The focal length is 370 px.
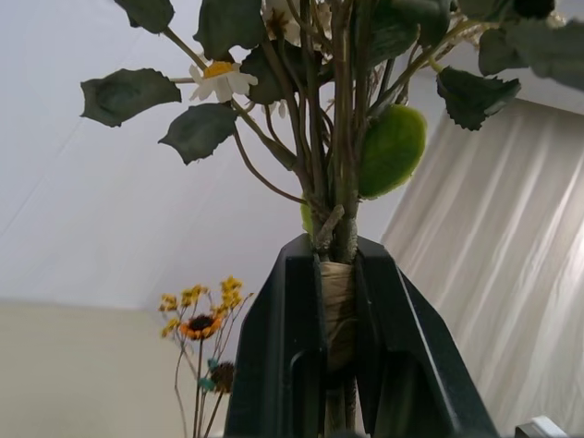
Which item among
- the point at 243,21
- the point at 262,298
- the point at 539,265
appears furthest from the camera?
the point at 539,265

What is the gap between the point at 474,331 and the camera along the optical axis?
1115 mm

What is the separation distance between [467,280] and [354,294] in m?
1.228

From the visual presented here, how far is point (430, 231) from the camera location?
124.5 centimetres

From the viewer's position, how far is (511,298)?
110.7cm

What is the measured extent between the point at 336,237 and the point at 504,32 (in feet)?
0.205

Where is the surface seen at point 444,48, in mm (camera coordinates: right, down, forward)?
(48, -54, 114)

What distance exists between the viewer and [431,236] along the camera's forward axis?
1.239 metres

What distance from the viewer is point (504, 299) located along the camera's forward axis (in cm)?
111.2

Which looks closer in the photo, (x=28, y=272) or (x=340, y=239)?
(x=340, y=239)

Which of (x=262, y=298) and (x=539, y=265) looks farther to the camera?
(x=539, y=265)

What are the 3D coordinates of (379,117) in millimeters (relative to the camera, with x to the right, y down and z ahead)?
(23, -27, 95)

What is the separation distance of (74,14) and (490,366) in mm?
1294

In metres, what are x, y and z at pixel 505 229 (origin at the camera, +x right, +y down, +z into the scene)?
(0.693, 0.035, 1.168)

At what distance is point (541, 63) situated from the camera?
77 mm

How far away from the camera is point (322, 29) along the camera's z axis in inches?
3.65

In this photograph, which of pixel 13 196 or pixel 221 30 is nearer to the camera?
pixel 221 30

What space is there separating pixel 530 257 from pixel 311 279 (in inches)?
50.67

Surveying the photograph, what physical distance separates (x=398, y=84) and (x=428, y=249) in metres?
1.215

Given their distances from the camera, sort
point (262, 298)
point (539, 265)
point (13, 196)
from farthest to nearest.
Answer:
1. point (539, 265)
2. point (13, 196)
3. point (262, 298)

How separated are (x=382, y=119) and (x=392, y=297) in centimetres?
4.8

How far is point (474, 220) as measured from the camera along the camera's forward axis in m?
1.209

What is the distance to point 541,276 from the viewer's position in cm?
109.6
